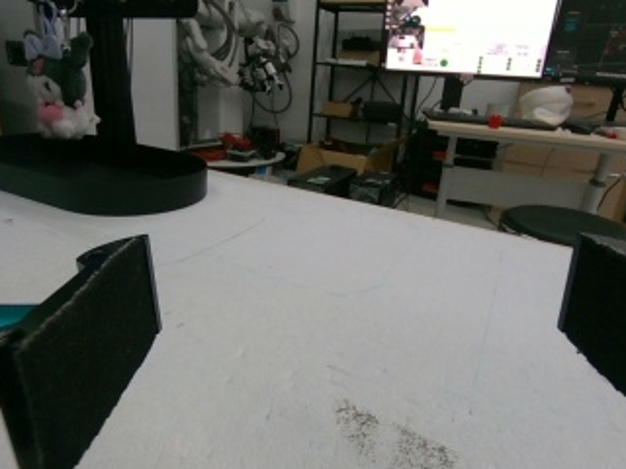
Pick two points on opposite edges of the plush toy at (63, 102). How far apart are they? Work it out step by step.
Physical size ≈ 10.9 cm
Edge pixels: (57, 40), (67, 138)
Size in pixels = sqrt((67 - 57)^2 + (138 - 40)^2) = 99 px
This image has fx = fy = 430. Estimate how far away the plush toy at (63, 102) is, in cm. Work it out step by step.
Distance from the camera = focal length * physical size / size in pixels = 430 * 10.9 / 99 = 47.3 cm
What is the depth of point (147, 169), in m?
0.517
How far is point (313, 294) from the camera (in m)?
0.271
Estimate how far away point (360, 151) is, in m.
2.802
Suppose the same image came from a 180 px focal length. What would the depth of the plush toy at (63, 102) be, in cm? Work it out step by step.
Distance from the camera = focal length * physical size / size in pixels = 180 * 10.9 / 99 = 19.8 cm
